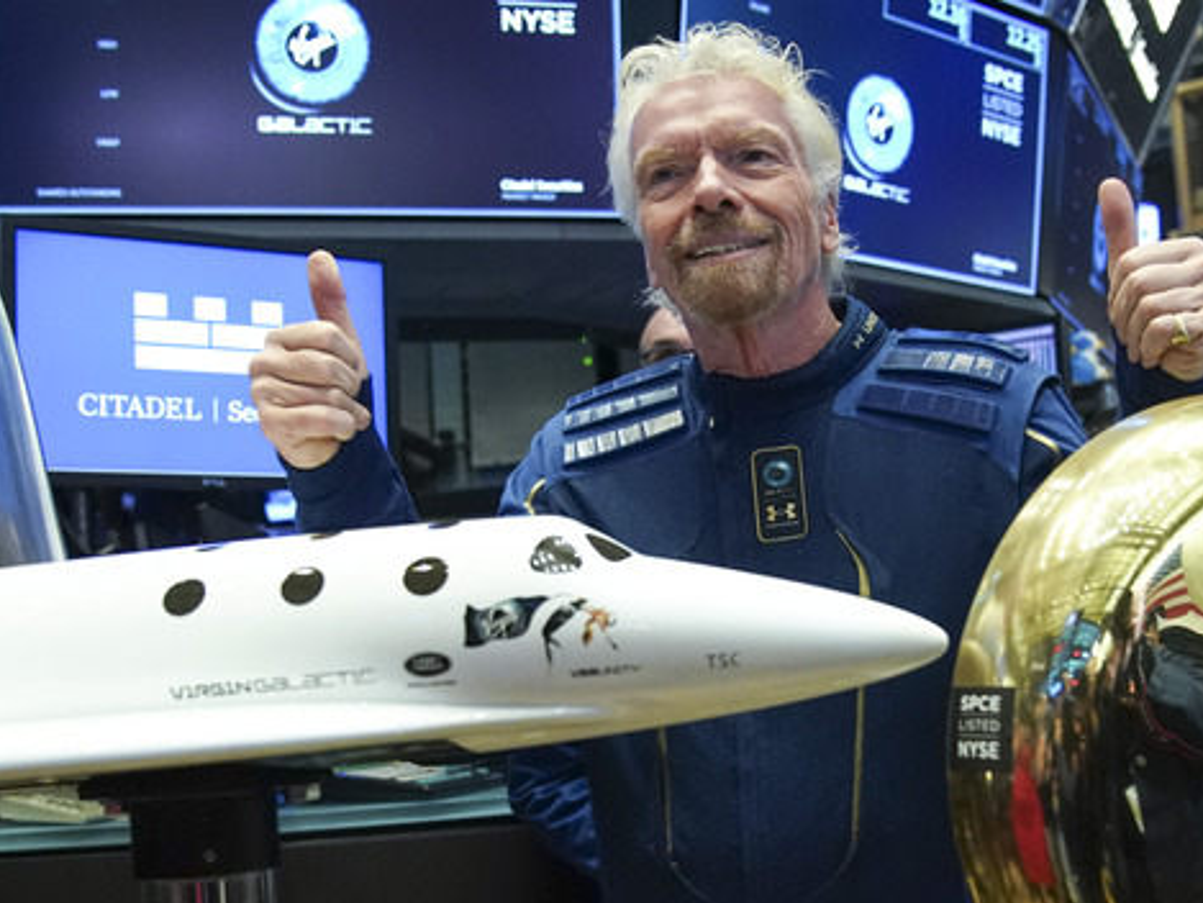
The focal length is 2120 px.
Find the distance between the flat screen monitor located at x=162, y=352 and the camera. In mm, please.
Around 2980 millimeters.
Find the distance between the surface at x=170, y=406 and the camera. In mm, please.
Around 2984 millimeters.
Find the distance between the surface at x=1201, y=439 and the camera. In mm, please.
Around 1360 millimeters.
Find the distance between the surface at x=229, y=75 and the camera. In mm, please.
Around 3356 millimeters.
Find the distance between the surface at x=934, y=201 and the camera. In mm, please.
Around 4023 millimeters.
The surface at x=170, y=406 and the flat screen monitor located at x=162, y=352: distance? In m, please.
Roughly 0.076 meters in a straight line.
